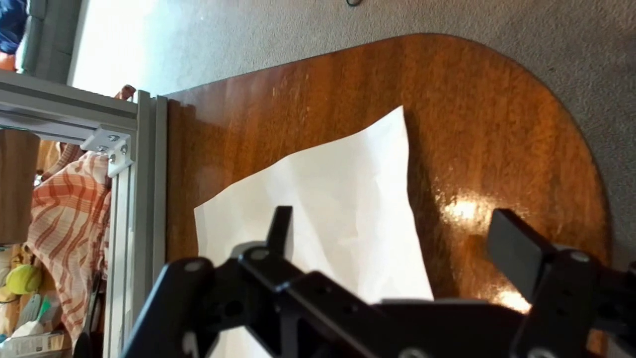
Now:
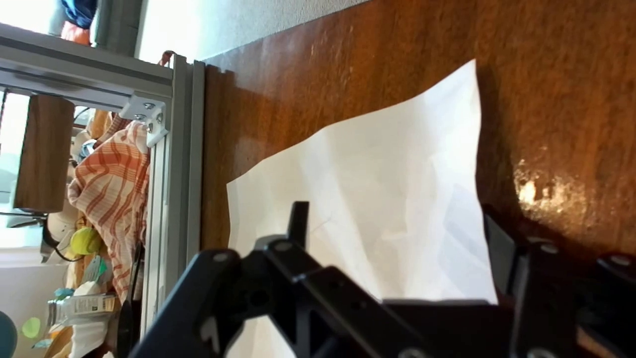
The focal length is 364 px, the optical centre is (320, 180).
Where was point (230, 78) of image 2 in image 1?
[193, 112]
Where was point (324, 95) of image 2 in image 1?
[285, 129]
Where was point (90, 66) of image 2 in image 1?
[58, 102]
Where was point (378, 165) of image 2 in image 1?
[333, 185]
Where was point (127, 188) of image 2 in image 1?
[81, 219]
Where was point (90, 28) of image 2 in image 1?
[16, 53]
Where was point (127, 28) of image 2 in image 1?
[60, 55]
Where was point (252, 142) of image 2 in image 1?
[218, 170]
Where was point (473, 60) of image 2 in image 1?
[401, 105]
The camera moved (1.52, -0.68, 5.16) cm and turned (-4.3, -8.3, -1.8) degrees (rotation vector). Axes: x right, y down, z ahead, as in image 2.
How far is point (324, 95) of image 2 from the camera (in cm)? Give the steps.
In image 1: (285, 129)
Lens distortion: small
Without the rotation = (285, 129) rotated by (4.3, 8.3, 1.8) degrees = (340, 101)
Parallax in x = 340 - 324 = 16 px
Pixels from centre = 340 - 320 = 20 px
Depth = (focal length * move right - pixels from centre * move ahead) / parallax = (364 * 1.52 - 20 * 5.16) / 16 = (553.28 - 103.2) / 16 = 450.08 / 16 = 28.1 cm
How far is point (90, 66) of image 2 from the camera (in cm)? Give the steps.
In image 1: (58, 102)
Lens distortion: small
Without the rotation = (58, 102) rotated by (4.3, 8.3, 1.8) degrees = (130, 74)
Parallax in x = 130 - 90 = 40 px
Pixels from centre = 130 - 320 = -190 px
Depth = (focal length * move right - pixels from centre * move ahead) / parallax = (364 * 1.52 - (-190) * 5.16) / 40 = (553.28 - (-980.4)) / 40 = 1533.68 / 40 = 38.3 cm
